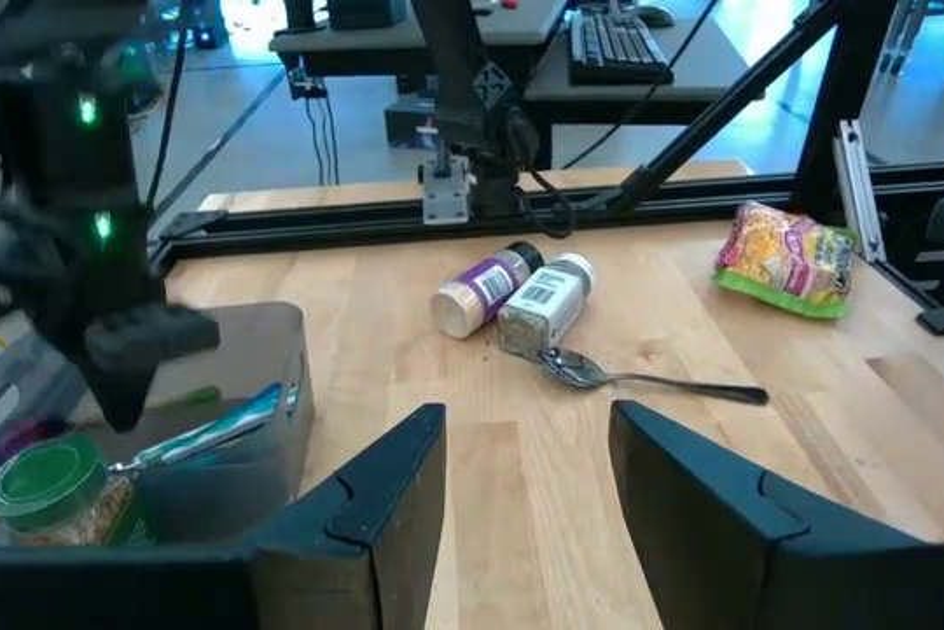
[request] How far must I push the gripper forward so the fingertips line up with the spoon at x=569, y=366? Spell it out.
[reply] Twelve inches
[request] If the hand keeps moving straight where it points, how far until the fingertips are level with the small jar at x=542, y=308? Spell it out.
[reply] Thirteen inches
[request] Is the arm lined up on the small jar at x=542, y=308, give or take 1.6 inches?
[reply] No
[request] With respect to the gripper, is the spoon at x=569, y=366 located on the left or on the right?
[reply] Right
